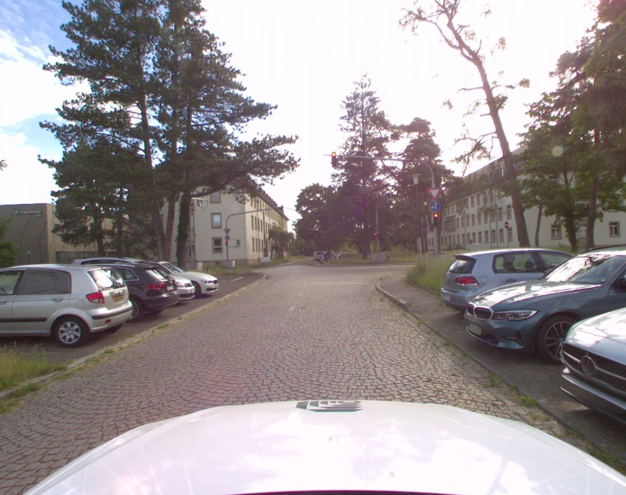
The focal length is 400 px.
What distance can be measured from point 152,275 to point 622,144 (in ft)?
38.9

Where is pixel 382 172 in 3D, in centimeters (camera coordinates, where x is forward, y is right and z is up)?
(4677, 827, 873)

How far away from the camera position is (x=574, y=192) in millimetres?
29752

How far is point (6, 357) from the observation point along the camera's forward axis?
5887 mm

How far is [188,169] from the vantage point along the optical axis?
2515 cm

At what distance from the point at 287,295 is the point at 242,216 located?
142ft

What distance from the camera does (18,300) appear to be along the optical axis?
727 cm

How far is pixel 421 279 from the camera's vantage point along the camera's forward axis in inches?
587

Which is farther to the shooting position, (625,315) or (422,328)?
(422,328)

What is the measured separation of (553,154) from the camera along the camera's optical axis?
31271mm

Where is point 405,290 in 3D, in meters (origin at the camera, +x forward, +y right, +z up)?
(14.05, 3.34, -1.52)

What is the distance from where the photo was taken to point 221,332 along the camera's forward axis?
26.4ft

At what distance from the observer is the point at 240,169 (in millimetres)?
25185

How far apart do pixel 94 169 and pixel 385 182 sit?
31.3 m

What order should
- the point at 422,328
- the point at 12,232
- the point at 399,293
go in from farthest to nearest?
the point at 12,232, the point at 399,293, the point at 422,328

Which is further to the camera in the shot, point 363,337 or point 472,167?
point 472,167

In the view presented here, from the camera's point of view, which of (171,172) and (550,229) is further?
(550,229)

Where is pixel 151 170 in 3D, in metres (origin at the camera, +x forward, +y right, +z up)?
(23.67, -9.51, 4.50)

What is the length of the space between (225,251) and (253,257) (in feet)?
18.7

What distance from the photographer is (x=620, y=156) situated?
28.3ft

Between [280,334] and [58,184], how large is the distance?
173 feet

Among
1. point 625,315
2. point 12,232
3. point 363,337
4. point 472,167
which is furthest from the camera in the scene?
point 12,232

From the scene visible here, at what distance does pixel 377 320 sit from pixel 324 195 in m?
56.9
